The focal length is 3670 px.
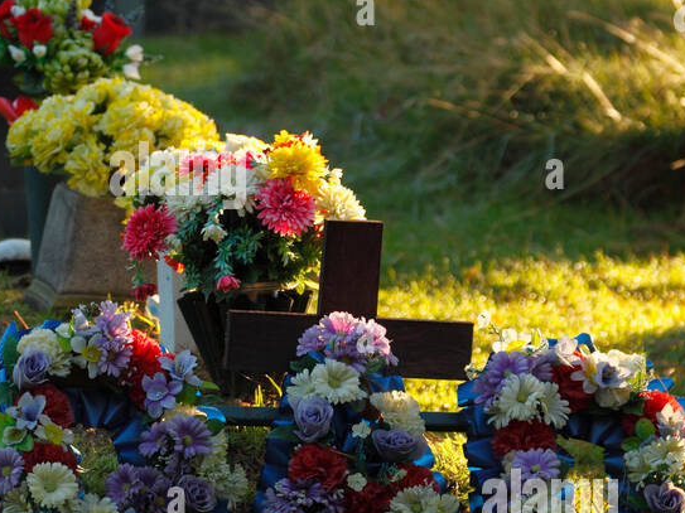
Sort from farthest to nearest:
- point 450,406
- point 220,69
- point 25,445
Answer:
point 220,69 → point 450,406 → point 25,445

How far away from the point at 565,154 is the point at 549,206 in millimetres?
367

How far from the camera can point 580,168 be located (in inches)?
619

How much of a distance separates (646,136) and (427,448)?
25.6 feet

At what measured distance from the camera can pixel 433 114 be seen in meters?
16.6

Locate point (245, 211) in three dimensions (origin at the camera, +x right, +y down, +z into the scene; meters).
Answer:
(-0.24, -0.11, 8.90)

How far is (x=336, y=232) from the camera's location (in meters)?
8.41

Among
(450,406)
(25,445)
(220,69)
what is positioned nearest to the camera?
(25,445)

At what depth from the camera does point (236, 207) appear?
8880 mm

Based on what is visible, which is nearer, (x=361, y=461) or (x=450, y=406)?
(x=361, y=461)

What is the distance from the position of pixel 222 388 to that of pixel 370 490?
133 centimetres

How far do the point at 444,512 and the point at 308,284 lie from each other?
1281mm

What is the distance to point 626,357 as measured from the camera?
818 centimetres

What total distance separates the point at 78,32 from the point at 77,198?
1299mm

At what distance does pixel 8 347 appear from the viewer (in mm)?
8187

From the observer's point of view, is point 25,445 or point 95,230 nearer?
point 25,445

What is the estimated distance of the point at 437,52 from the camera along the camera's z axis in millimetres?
17110

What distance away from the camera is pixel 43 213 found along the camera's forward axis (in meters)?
11.8

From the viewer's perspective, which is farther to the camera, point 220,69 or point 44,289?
point 220,69

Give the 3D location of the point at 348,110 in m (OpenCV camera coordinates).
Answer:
(0.03, -0.70, 17.47)

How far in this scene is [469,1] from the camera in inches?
705

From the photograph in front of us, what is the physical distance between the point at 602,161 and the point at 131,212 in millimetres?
6457

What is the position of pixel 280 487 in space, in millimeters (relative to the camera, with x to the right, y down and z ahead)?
(-135, 503, 7990)
